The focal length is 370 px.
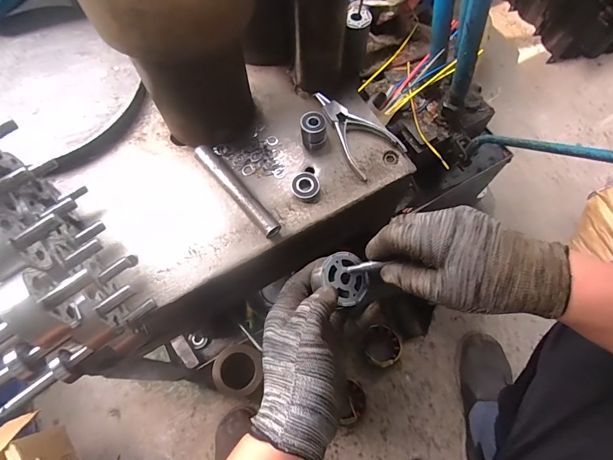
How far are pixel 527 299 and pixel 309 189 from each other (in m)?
0.243

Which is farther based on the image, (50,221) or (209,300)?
(209,300)

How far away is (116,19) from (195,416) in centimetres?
70.9

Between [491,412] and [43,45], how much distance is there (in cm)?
89.9

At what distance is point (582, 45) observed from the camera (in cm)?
108.1

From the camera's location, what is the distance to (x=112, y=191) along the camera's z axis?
43.8 centimetres

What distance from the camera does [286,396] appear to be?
0.274m

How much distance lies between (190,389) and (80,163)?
0.503 m

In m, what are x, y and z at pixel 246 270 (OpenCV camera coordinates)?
(-0.123, 0.084, 0.757)

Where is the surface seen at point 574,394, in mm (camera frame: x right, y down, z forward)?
(309, 190, 416)

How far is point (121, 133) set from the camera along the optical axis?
0.471 meters

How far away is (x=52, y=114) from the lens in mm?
454

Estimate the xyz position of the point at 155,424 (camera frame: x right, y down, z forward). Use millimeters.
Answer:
(-302, 390, 743)

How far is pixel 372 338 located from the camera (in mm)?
758

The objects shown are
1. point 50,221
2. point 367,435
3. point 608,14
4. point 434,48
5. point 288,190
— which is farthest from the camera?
point 608,14

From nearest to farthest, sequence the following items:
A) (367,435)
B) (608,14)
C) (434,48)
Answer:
(434,48) < (367,435) < (608,14)

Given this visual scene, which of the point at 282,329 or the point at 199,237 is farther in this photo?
the point at 199,237

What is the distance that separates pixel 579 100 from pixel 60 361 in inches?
53.07

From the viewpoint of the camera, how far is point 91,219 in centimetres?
42.6

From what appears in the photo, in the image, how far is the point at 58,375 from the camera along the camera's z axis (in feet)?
1.077

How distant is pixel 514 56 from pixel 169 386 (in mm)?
1298

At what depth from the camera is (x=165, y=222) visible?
453 millimetres

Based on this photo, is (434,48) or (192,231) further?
(434,48)
